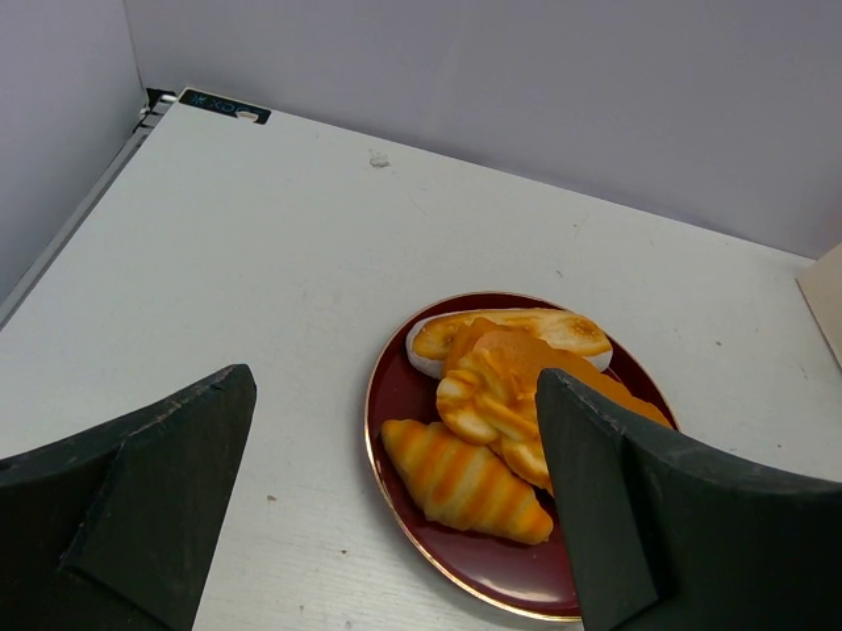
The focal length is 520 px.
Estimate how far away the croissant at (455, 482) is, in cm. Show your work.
Physical size ≈ 14.8 cm
Edge pixels: (383, 442), (549, 535)
Size in pixels = sqrt((549 - 383)^2 + (535 - 442)^2) = 190 px
Depth = focal length * physical size / size in pixels = 520 * 14.8 / 190 = 40.5 cm
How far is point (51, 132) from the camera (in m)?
0.51
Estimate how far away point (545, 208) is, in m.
0.69
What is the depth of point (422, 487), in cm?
38.9
